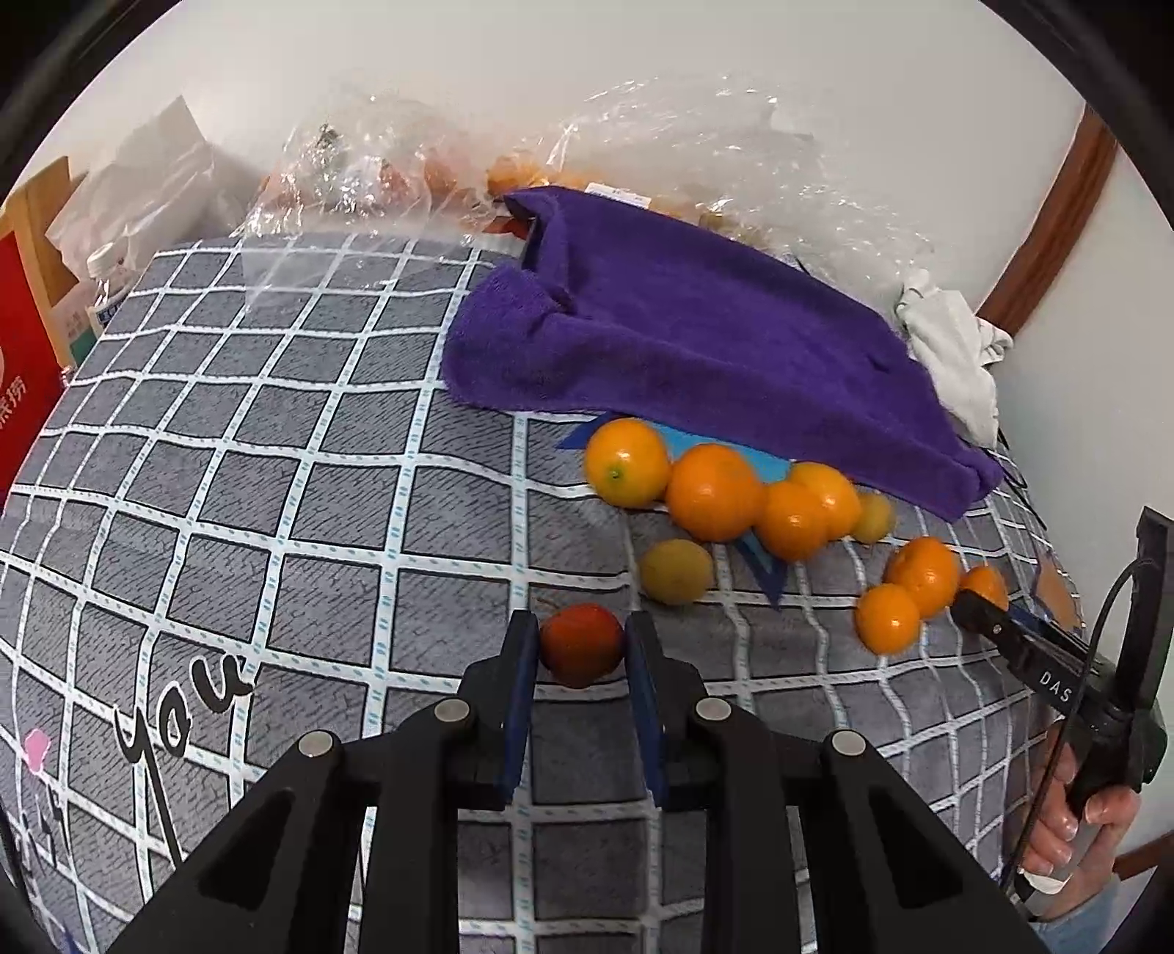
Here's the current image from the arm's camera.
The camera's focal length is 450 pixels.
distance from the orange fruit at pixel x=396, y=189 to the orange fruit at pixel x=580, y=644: 31.0 cm.
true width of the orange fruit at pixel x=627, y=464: 3.2 cm.
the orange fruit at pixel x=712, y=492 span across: 3.9 cm.
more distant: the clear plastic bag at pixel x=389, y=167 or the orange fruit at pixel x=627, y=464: The clear plastic bag.
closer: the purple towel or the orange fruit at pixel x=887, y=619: The orange fruit.
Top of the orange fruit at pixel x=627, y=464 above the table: 2.6 cm.
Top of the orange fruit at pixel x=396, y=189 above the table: 4.4 cm.
